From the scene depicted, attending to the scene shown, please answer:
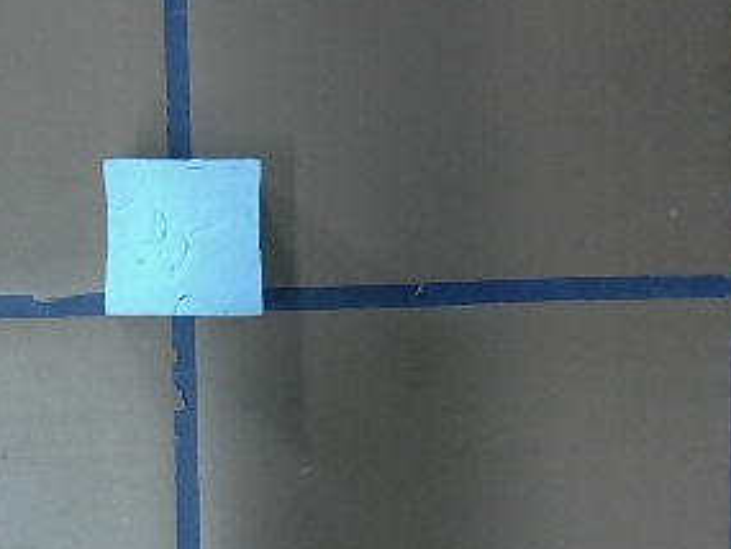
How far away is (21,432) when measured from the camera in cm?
49.4

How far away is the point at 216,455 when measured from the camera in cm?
50.5

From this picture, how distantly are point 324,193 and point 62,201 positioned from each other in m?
0.11

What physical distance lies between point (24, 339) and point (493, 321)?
0.660 feet

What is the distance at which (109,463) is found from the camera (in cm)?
49.9

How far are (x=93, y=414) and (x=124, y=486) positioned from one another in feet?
0.11

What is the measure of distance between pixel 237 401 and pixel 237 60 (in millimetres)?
145

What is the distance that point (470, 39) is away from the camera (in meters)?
0.52

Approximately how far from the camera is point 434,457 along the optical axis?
518 millimetres

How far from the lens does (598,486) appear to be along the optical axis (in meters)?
0.53

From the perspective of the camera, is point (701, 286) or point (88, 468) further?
point (701, 286)

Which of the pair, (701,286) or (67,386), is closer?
(67,386)

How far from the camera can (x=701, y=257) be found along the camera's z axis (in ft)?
1.75

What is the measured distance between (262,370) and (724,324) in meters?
0.20

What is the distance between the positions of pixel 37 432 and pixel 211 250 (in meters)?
0.12

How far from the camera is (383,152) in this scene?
1.690 ft

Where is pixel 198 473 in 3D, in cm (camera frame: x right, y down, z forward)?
(-7.1, 8.6, 50.4)

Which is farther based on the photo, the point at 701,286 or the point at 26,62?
the point at 701,286

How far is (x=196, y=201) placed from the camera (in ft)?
1.47

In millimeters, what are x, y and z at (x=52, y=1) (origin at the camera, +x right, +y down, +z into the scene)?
(-131, -115, 497)

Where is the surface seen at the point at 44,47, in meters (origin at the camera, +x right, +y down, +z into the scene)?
(-0.135, -0.096, 0.496)
